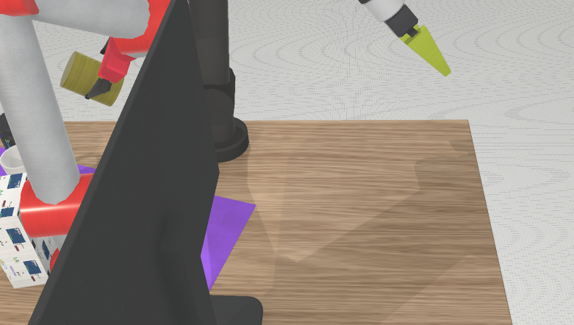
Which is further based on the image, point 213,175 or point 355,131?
point 355,131

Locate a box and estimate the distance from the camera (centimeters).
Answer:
(11, 233), 94.7 centimeters

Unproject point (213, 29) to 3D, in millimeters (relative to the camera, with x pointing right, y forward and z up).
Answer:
(-122, 1053, 222)

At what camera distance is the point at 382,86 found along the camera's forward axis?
283.6 centimetres

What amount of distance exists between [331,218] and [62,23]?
54.1 cm

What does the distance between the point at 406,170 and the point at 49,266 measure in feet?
2.115

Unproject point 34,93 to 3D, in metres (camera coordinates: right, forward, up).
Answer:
(-0.326, 0.814, 0.090)

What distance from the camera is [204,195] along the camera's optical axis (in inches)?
36.47

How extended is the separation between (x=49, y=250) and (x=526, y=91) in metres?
2.257

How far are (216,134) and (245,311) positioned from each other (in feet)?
1.240

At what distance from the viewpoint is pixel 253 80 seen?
2936mm

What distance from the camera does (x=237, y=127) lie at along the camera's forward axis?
4.093ft

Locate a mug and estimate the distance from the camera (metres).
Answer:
[86, 78], 1.127 metres

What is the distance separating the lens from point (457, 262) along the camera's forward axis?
1015mm

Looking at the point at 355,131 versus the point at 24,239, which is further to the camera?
the point at 355,131

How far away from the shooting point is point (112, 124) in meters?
1.338

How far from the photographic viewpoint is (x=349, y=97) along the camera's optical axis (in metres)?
2.792

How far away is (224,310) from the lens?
3.155ft

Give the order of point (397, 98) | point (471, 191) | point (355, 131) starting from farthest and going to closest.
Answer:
point (397, 98), point (355, 131), point (471, 191)
